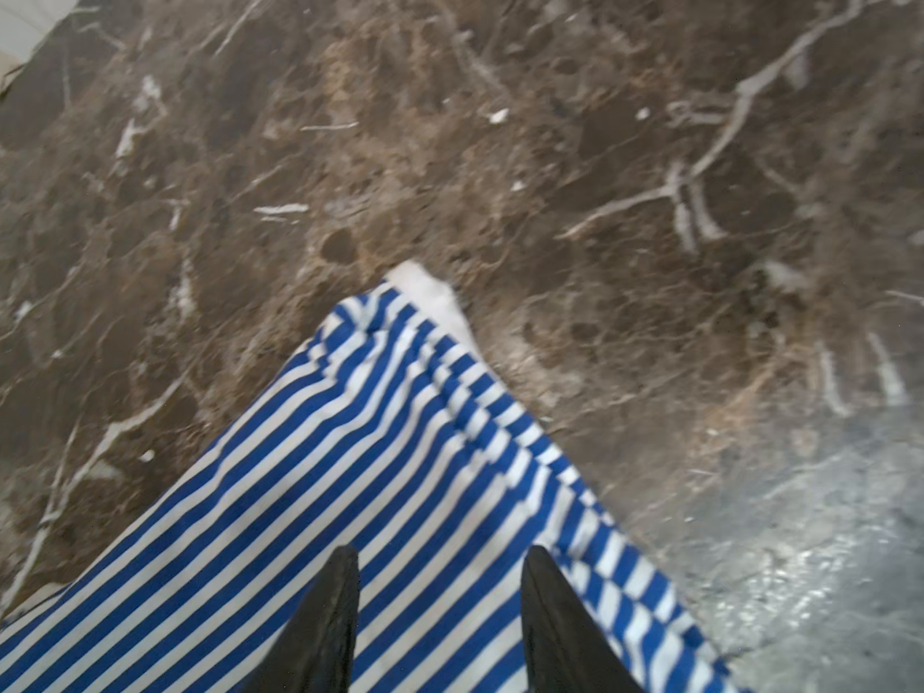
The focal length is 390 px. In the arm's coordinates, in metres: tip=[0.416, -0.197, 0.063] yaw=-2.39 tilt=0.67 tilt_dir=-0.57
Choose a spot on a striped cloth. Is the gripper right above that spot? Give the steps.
Striped cloth: pixel (388, 453)
Where the gripper would land: (459, 529)
Gap right in the picture ≈ -0.025 m
Gap up in the picture ≈ 0.022 m
Picture right, in the arm's axes = (cos(yaw), sin(yaw)) = (cos(-2.39), sin(-2.39)) = (-0.731, -0.683)
Picture up, in the arm's axes = (-sin(yaw), cos(yaw)) = (0.683, -0.731)
Move = gap right × picture right + gap up × picture up = -0.025 × (-0.731, -0.683) + 0.022 × (0.683, -0.731) = (0.033, 0.001) m
New position = tip + move = (0.416, -0.197) + (0.033, 0.001) = (0.449, -0.196) m
Distance to move = √(0.033² + 0.001²) = 0.033 m
Lined up (within 0.02 m)? 0.033 ≥ 0.02, so no
